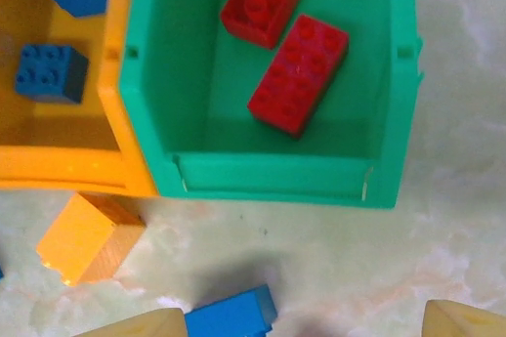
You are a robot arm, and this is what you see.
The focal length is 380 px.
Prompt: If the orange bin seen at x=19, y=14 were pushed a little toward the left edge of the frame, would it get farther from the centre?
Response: yes

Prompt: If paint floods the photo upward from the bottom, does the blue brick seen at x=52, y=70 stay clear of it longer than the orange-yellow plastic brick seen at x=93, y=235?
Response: yes

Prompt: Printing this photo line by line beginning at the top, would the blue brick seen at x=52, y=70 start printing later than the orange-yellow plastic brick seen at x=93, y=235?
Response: no

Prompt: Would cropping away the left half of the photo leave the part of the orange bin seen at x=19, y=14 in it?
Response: no

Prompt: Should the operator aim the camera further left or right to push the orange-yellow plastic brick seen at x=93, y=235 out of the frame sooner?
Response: right

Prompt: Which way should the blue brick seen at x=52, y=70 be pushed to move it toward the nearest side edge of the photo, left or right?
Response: left

